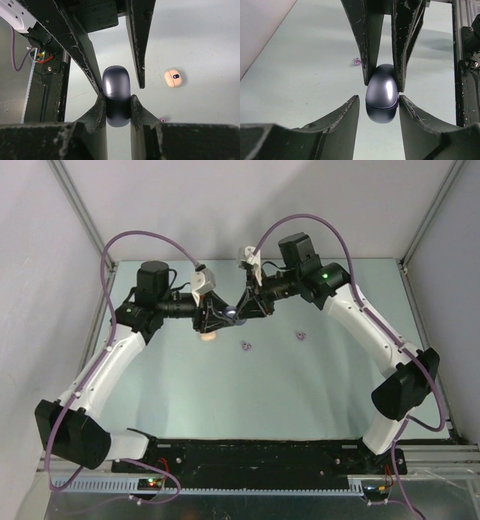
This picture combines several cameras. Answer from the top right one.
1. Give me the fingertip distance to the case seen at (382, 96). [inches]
1.2 inches.
